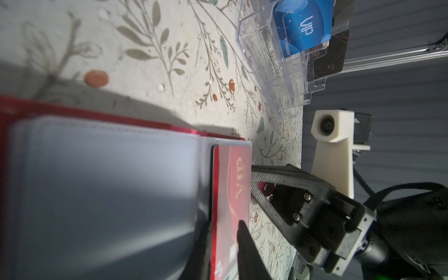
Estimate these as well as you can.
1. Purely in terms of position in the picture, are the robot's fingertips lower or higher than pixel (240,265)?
higher
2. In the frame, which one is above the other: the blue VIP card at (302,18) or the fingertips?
the blue VIP card at (302,18)
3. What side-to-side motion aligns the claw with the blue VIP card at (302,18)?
right 8.2 cm
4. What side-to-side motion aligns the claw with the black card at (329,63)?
right 16.6 cm
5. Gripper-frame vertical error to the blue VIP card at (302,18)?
up 12.1 cm
